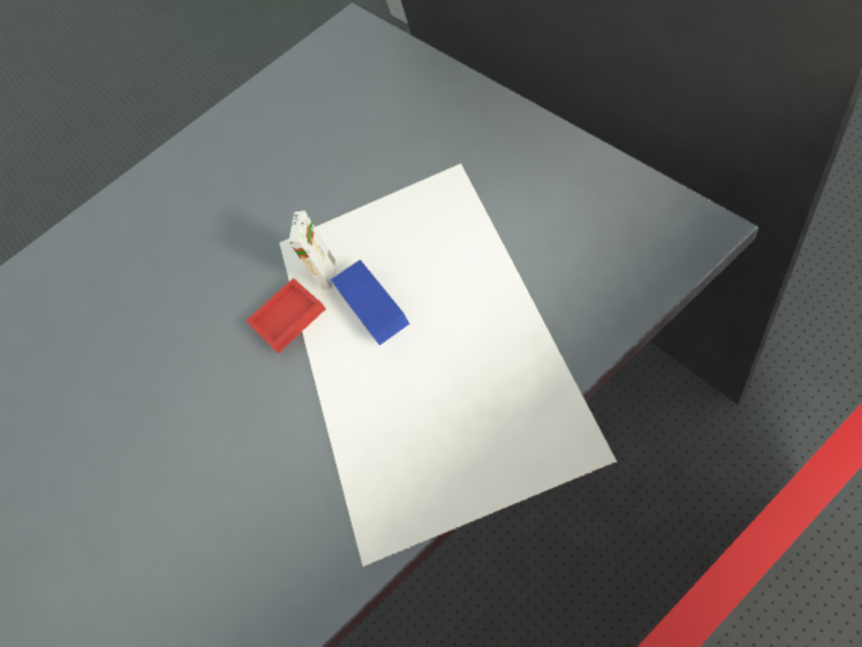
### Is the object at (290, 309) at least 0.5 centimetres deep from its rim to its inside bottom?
yep

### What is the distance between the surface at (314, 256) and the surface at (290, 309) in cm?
8.8

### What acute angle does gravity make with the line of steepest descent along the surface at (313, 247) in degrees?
0

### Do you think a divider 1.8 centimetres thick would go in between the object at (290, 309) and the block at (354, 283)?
yep

